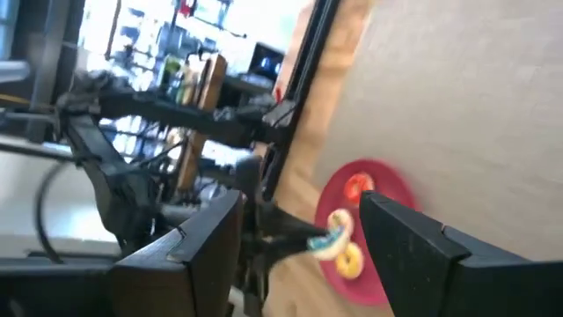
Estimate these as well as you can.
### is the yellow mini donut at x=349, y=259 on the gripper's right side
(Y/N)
Y

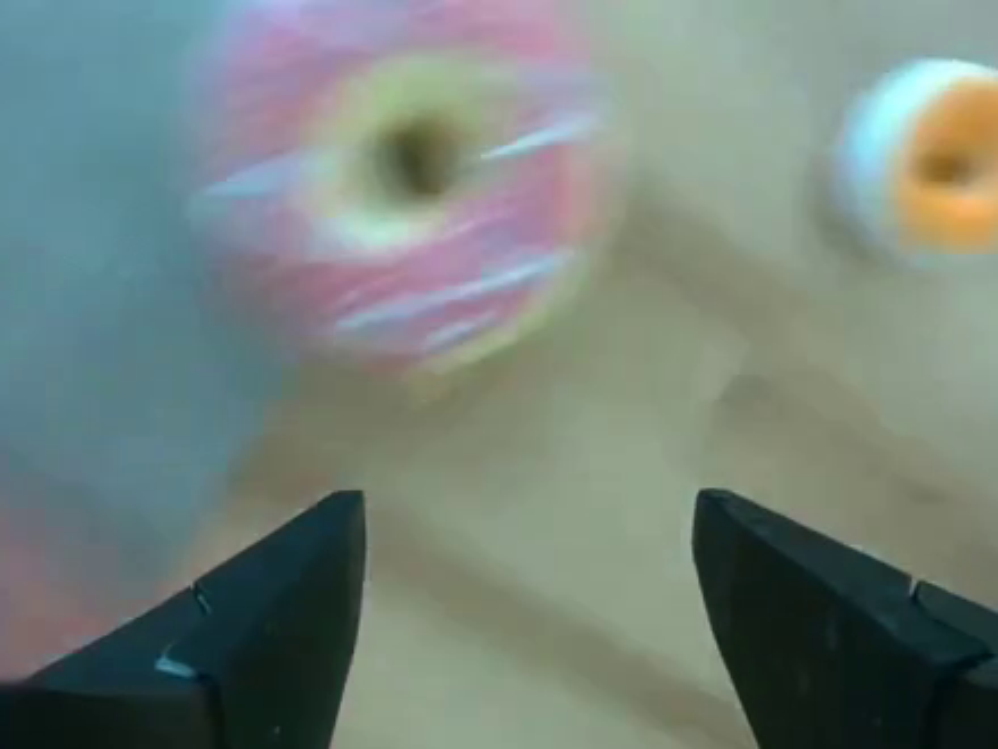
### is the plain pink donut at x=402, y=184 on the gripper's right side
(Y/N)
N

